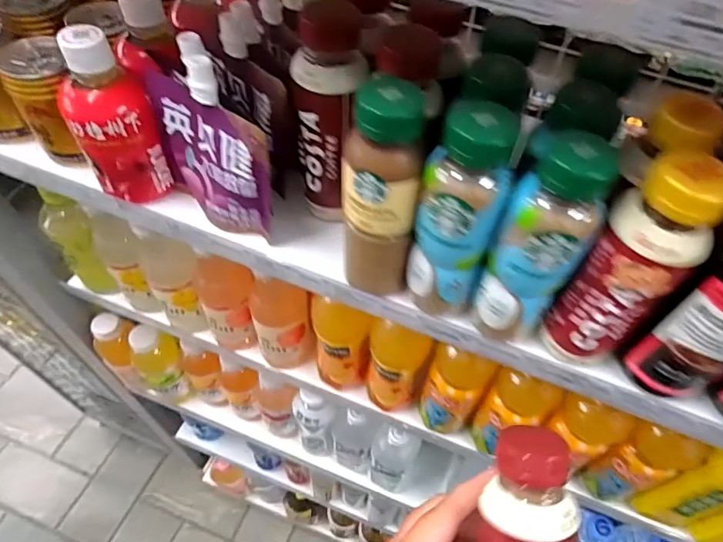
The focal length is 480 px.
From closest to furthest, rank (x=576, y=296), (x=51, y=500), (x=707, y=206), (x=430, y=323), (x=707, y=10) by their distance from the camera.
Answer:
1. (x=707, y=10)
2. (x=707, y=206)
3. (x=576, y=296)
4. (x=430, y=323)
5. (x=51, y=500)

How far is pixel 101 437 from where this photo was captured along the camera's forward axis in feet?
4.909

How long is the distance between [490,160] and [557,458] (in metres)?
0.168

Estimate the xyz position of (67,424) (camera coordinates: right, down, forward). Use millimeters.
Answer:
(-887, 466, 1510)

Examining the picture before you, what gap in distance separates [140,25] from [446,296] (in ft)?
1.076

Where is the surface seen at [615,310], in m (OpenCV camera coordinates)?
(0.161, 0.025, 0.290)

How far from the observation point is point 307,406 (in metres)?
0.697

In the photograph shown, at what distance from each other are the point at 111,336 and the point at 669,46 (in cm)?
77.6

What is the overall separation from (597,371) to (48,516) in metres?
1.610

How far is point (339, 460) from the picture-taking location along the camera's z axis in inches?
30.72

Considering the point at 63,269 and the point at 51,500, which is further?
the point at 51,500

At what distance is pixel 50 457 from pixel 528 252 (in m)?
1.673

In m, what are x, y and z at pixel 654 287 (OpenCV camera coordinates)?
(0.170, 0.010, 0.263)

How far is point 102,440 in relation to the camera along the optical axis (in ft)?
4.896

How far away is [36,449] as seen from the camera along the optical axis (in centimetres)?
149.4

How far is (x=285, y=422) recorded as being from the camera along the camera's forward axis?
782 mm

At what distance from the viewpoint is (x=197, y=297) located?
563 mm

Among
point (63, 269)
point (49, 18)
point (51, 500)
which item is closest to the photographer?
point (49, 18)

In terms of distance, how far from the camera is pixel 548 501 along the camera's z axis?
25.6 centimetres

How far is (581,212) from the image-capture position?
26.5cm

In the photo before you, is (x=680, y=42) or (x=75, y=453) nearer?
(x=680, y=42)

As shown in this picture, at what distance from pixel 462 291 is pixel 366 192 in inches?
4.34
